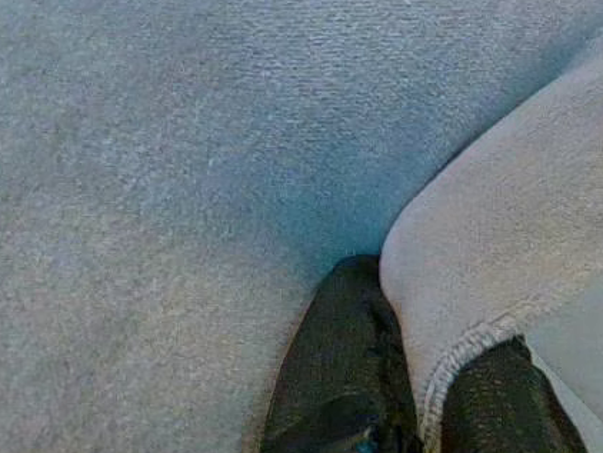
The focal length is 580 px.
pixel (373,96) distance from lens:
9 cm
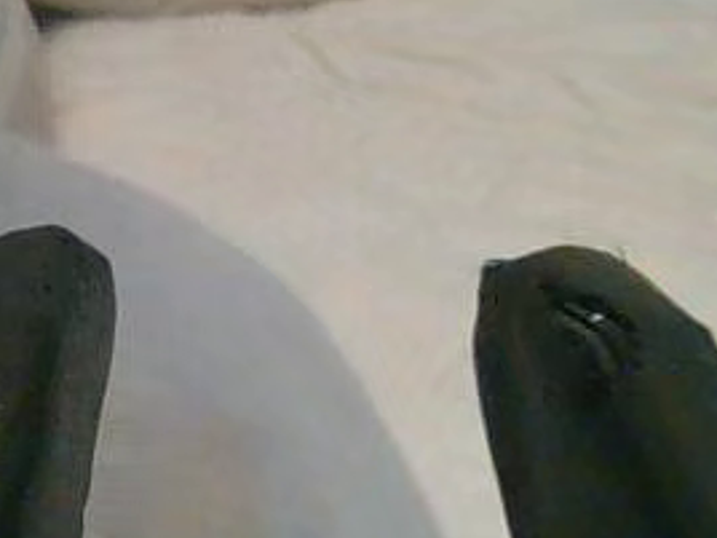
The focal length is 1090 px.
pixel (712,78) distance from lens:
91 cm
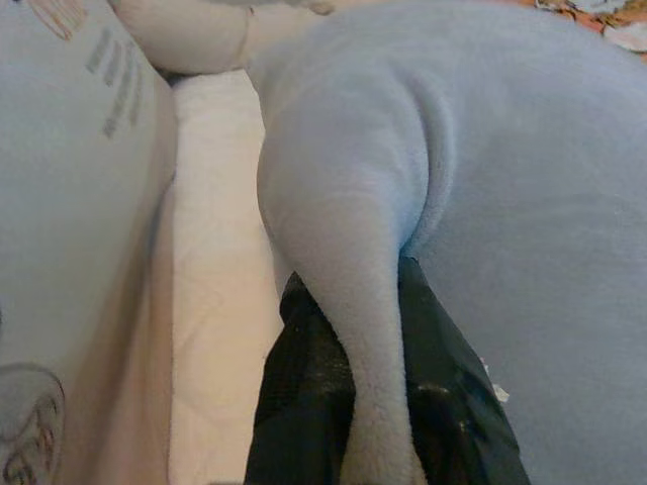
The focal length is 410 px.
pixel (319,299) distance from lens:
7 cm
